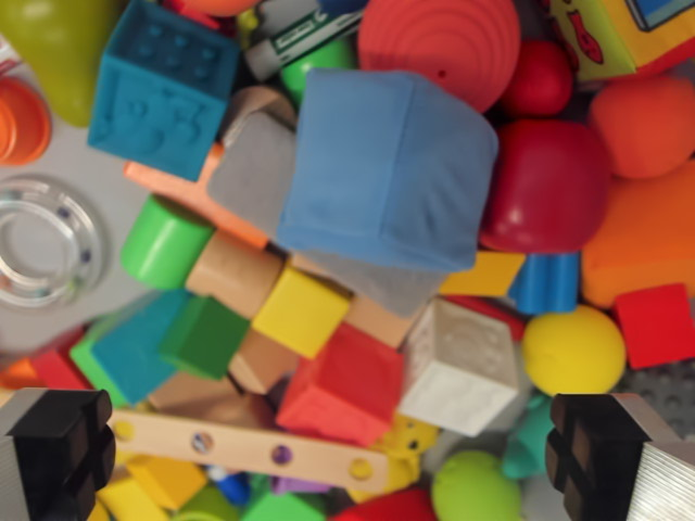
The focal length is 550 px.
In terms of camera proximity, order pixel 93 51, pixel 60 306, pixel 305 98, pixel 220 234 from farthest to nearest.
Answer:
1. pixel 60 306
2. pixel 220 234
3. pixel 93 51
4. pixel 305 98

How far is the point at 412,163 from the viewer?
0.23m

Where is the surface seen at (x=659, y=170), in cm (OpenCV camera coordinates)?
(16.7, -5.0, 30.4)

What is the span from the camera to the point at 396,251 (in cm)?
23.1

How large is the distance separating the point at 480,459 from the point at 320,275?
178 mm

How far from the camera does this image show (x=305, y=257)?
0.28m

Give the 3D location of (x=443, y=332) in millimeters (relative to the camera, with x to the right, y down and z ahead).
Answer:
(55, 43, 338)

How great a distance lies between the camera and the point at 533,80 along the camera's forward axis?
0.933 ft

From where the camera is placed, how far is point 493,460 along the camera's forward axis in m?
0.39

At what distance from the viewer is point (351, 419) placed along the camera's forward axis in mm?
327

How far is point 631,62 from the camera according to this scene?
0.832 ft

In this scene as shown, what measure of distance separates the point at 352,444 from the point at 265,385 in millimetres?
68

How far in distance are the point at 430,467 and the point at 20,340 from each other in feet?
1.00

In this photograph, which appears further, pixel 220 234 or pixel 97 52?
pixel 220 234

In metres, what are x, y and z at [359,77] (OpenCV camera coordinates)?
(0.002, -0.078, 0.234)

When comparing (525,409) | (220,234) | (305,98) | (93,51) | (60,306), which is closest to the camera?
(305,98)

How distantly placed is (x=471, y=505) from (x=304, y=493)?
0.12 metres

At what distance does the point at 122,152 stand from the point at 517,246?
0.682ft

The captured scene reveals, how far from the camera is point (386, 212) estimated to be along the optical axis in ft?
0.73

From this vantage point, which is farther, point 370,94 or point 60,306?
point 60,306

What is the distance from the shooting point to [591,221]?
29.3 cm

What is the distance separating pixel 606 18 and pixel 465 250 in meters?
0.12

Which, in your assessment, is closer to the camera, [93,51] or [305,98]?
[305,98]
